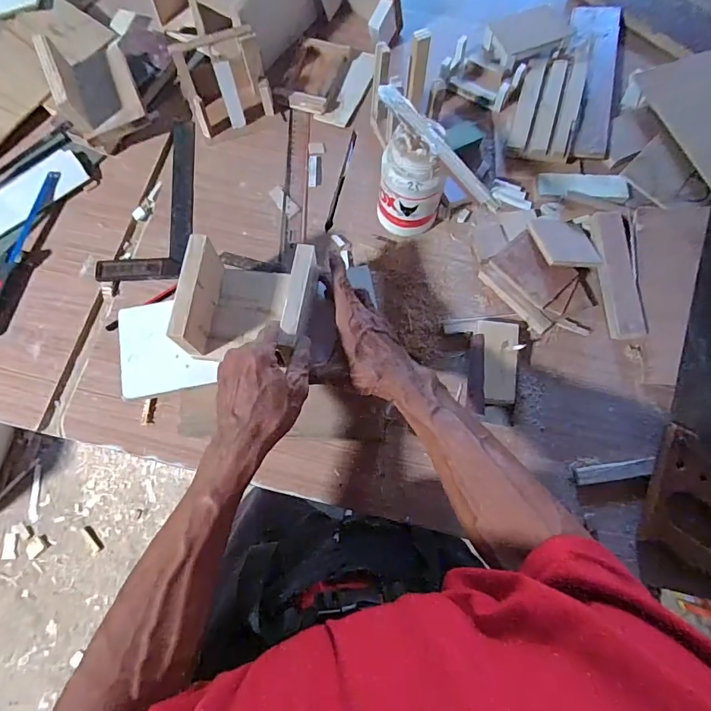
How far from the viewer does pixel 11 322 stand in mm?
563

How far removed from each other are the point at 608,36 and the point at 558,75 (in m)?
0.135

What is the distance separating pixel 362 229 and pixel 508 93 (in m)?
0.323

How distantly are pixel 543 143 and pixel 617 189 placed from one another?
11.8 cm

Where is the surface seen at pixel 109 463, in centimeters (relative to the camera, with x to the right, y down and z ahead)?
(-67.9, 29.8, 123.4)

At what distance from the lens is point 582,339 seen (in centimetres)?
56.1

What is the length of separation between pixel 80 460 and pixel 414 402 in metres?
1.175

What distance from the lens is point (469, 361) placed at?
54.5 cm

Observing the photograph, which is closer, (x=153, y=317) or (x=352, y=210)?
(x=153, y=317)

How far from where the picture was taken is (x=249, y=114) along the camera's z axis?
2.163ft

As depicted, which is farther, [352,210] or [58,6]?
[58,6]

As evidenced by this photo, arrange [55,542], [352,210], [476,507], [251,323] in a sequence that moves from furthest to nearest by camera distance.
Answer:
[55,542], [352,210], [251,323], [476,507]

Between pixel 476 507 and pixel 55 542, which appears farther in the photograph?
pixel 55 542

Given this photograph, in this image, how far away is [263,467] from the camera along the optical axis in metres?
0.514

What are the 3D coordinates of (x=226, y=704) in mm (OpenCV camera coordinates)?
(-71, 193, 247)

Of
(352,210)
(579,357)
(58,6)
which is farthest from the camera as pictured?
(58,6)

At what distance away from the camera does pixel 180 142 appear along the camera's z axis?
64.2 centimetres

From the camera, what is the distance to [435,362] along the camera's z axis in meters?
0.549

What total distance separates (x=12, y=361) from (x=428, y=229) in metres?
0.554

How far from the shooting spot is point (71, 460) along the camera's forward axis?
4.051 feet

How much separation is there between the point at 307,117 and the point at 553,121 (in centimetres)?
35.6

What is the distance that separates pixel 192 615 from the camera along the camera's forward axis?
1.047ft

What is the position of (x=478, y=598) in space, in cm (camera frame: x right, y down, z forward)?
(8.4, 16.8, 30.8)
